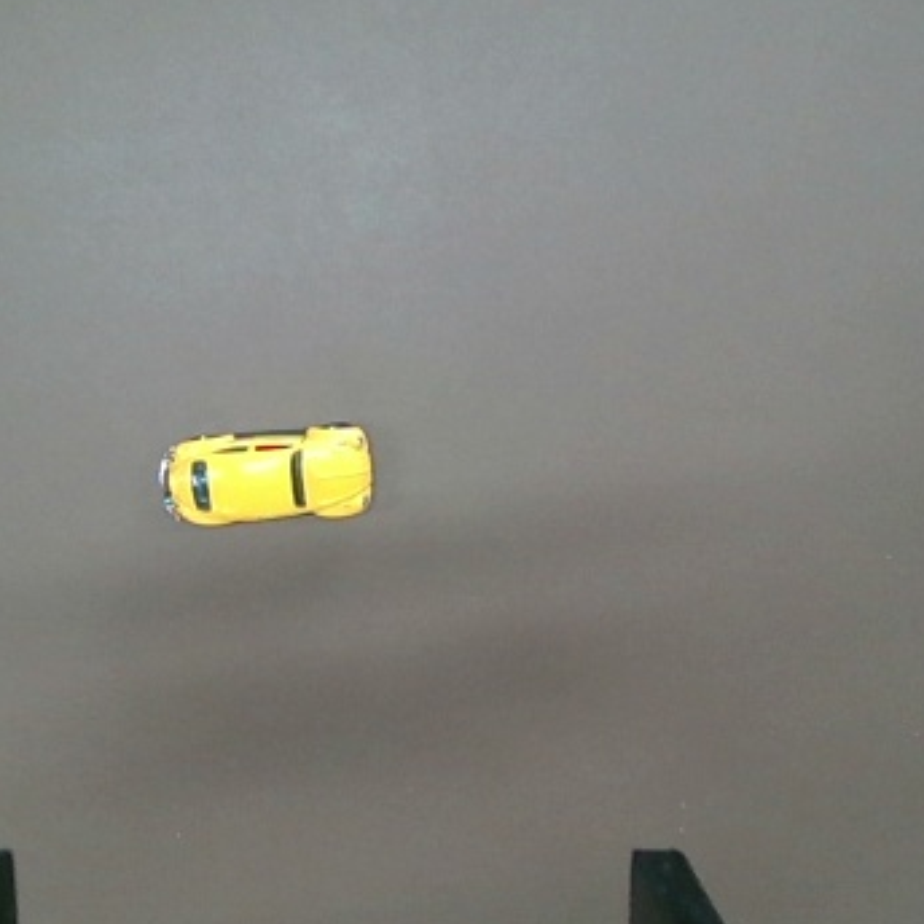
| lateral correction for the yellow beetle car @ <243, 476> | left by 6.6 centimeters |
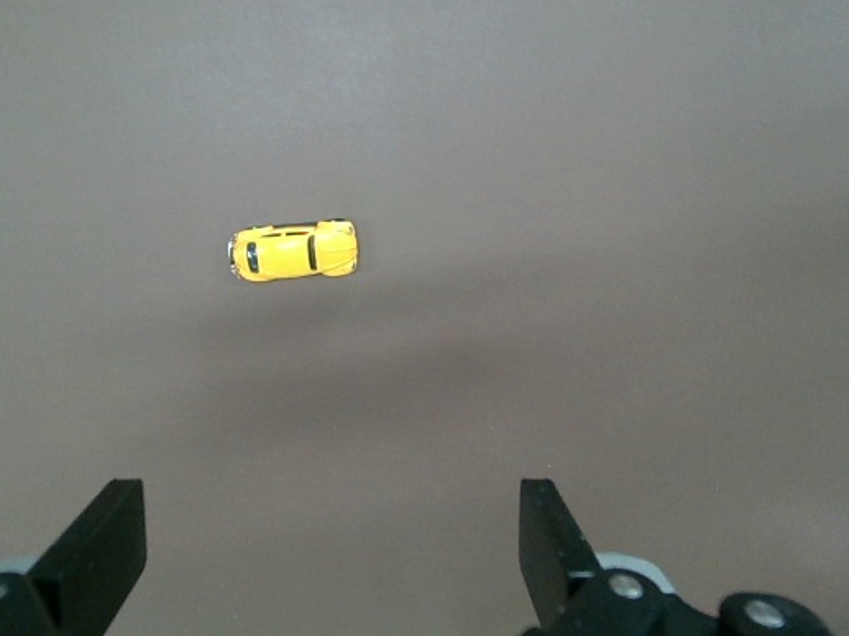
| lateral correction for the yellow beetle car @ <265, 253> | left by 8.1 centimeters |
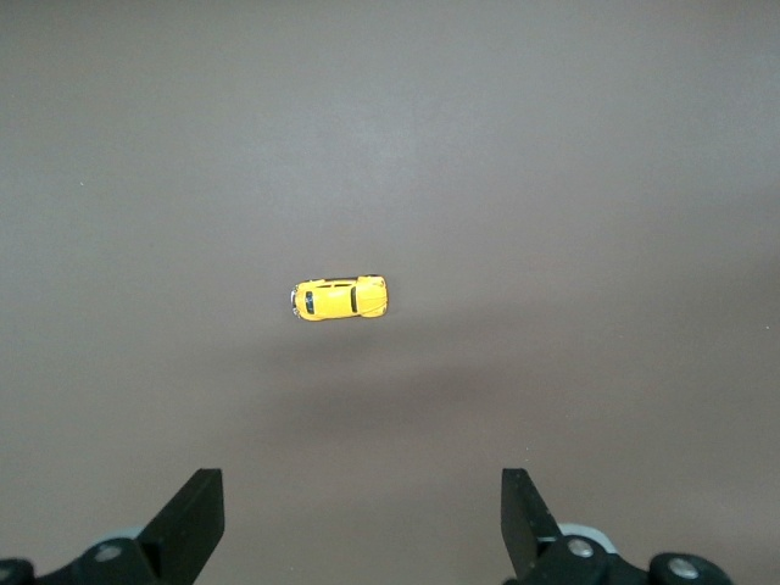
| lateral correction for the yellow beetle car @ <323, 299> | left by 6.9 centimeters |
